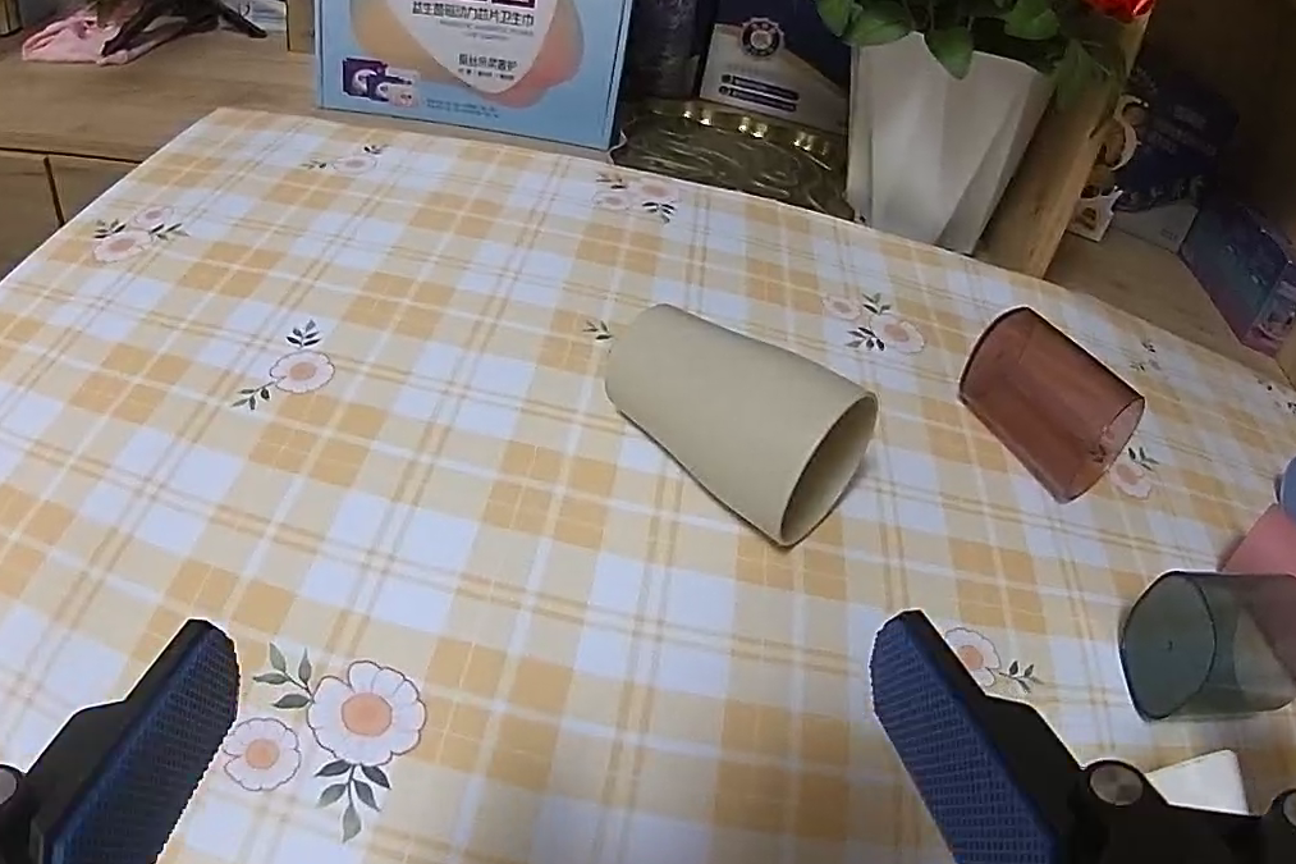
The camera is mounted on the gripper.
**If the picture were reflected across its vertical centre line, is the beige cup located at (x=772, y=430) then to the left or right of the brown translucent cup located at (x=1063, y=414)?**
Right.

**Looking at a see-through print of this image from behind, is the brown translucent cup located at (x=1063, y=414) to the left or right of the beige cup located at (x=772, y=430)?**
Left.

